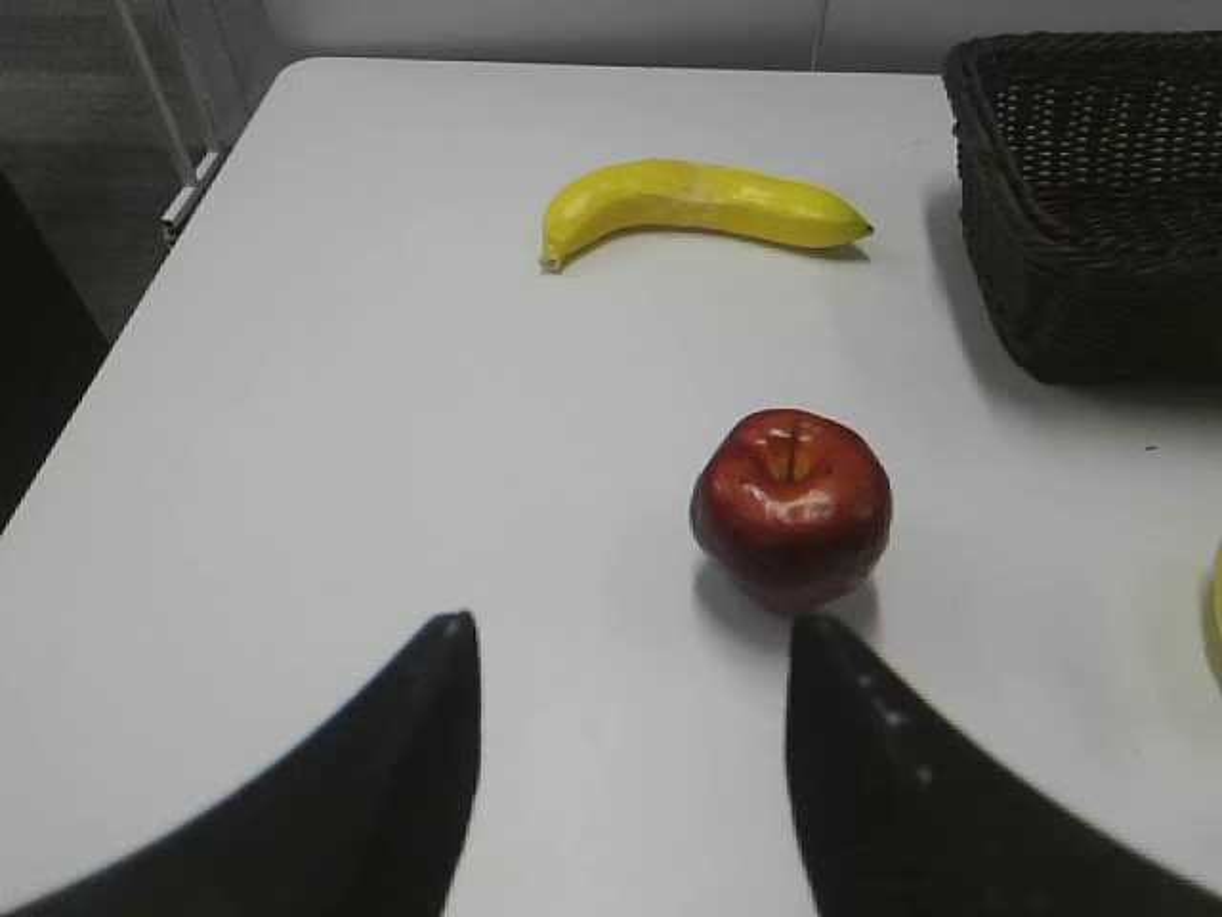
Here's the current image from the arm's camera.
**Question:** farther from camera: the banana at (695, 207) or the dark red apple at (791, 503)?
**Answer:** The banana.

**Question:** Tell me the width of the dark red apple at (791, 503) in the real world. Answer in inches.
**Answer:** Approximately 2.8in.

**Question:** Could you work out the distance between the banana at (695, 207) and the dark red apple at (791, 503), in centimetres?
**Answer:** Approximately 23.4cm.

